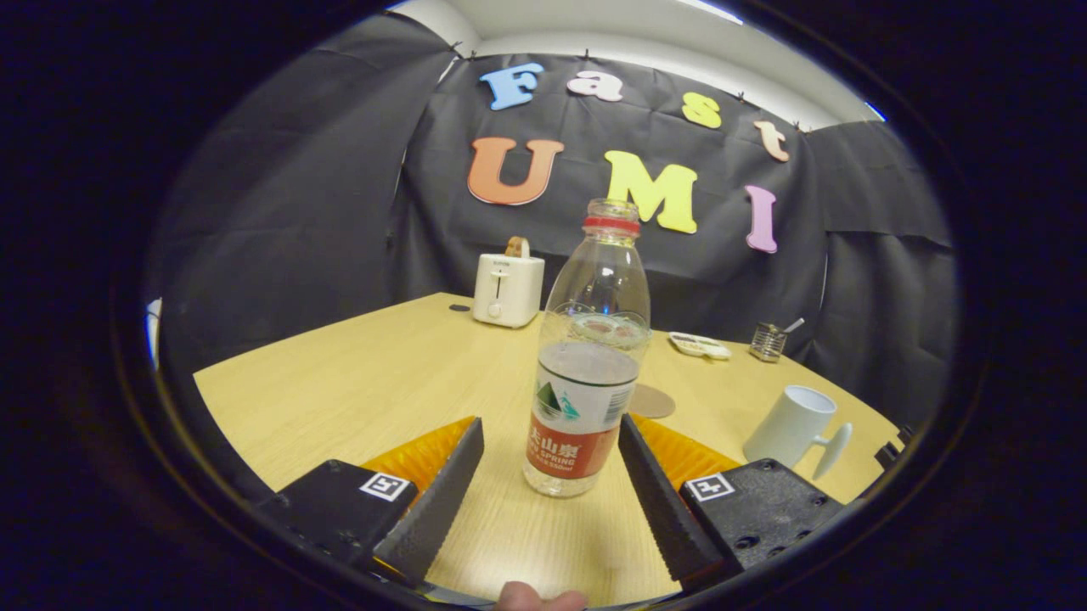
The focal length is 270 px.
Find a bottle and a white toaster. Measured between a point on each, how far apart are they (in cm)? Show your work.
Bottle: at (594, 329), depth ≈ 13.4 cm
White toaster: at (507, 274), depth ≈ 59.6 cm
Offset across the image ≈ 15.4 cm
Depth offset = 59.6 - 13.4 = 46.2 cm
Straight-line distance = sqrt(offset across the image^2 + depth offset^2) = sqrt(15.4^2 + 46.2^2) = 48.7 cm
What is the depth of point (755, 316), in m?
0.83
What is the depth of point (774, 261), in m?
0.78
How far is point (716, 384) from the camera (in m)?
0.42
